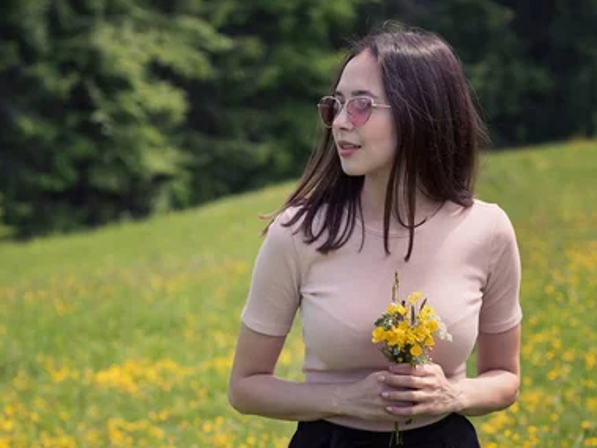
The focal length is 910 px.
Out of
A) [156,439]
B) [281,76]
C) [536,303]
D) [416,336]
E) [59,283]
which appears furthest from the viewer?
[281,76]

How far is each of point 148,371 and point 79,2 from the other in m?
19.8

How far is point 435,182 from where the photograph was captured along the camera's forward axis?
2365 mm

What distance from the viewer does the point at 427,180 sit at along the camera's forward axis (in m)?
2.36

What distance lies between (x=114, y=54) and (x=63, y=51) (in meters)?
1.37

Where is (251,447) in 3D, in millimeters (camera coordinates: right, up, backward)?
(-300, -1416, -5734)

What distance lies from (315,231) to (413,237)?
243 millimetres

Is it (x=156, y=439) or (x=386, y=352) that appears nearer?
(x=386, y=352)

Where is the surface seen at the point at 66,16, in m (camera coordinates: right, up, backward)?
(-6.24, 5.58, -24.41)

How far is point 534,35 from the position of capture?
32339 millimetres

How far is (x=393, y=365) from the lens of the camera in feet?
6.98

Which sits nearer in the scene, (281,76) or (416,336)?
(416,336)

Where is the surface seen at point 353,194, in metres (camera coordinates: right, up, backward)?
(0.14, 0.08, -2.40)

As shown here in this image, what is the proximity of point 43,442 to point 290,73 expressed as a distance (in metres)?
24.8

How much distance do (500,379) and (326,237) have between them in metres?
0.65

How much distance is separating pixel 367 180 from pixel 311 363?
1.63ft

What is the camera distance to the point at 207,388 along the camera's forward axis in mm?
7246

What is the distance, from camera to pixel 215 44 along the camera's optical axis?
2728 cm

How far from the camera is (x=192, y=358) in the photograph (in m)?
8.20

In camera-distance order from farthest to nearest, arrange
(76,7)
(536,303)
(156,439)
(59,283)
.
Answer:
1. (76,7)
2. (59,283)
3. (536,303)
4. (156,439)

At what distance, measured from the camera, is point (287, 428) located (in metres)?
6.08

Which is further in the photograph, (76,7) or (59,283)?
(76,7)

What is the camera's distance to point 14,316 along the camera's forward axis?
10413mm
